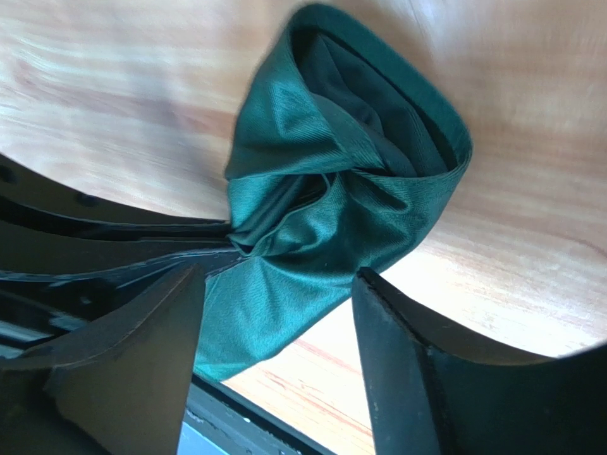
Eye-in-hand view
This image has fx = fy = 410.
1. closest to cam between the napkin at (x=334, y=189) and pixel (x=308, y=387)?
the napkin at (x=334, y=189)
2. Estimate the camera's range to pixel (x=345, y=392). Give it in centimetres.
about 26.4 cm
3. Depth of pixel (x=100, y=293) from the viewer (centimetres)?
about 17.4 cm
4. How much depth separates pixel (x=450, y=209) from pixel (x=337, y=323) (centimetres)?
about 7.5 cm
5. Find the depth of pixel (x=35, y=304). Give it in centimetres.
about 14.6 cm
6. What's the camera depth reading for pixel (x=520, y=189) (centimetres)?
about 13.5 cm
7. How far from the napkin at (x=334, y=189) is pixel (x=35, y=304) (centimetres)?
about 12.0 cm
